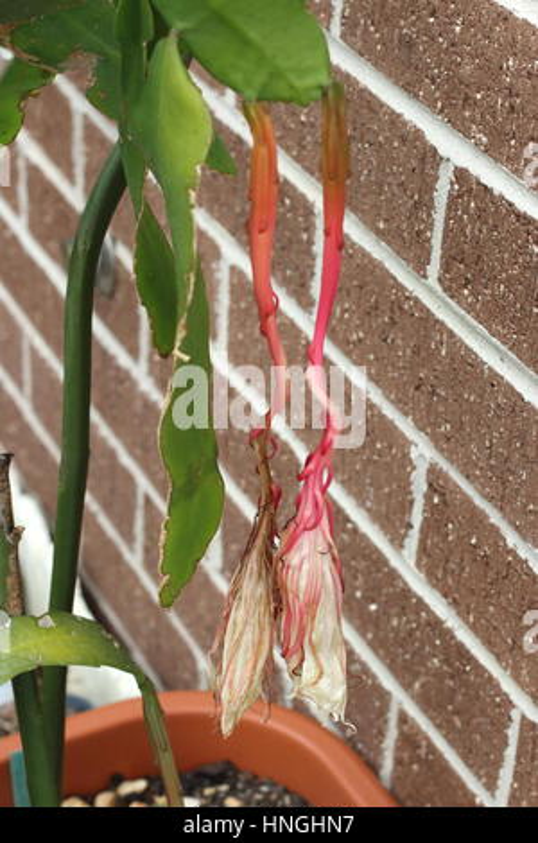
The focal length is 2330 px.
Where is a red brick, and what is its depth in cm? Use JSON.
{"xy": [425, 655], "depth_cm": 137.7}
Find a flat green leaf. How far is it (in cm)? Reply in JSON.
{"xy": [189, 461], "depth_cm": 99.7}
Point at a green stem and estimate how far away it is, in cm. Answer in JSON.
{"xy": [76, 420], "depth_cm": 116.1}
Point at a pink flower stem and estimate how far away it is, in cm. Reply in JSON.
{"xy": [327, 298], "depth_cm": 96.4}
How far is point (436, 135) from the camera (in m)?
1.209
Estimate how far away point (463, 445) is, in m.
1.264
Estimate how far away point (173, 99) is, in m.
0.940
